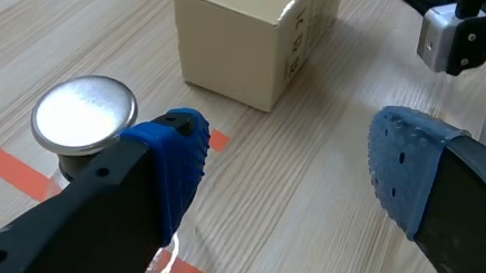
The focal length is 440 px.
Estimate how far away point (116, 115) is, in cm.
20.9
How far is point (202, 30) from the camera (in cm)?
37.4
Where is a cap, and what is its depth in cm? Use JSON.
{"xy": [84, 113], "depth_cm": 20.8}
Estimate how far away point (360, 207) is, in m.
0.349
